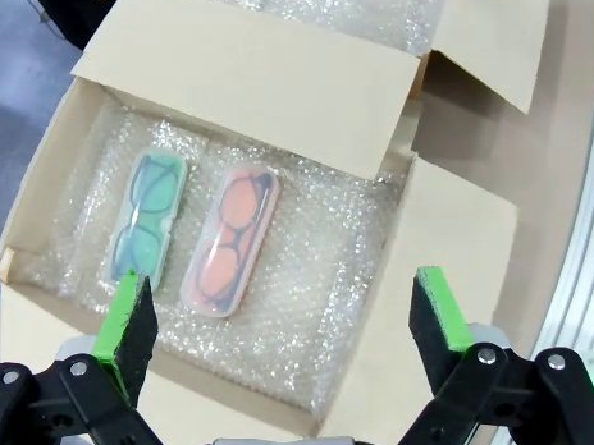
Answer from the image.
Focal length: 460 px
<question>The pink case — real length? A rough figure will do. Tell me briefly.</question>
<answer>Roughly 17 cm.</answer>
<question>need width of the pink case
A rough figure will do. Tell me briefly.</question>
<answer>It's about 7 cm across.</answer>
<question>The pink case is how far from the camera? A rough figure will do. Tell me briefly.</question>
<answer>It's about 49 cm away.</answer>
